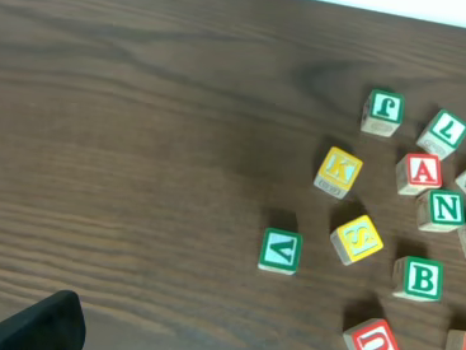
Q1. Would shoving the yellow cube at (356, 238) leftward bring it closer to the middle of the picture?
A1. yes

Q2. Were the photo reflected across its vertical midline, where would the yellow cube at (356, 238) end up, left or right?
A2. left

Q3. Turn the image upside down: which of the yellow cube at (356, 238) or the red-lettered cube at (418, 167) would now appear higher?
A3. the yellow cube

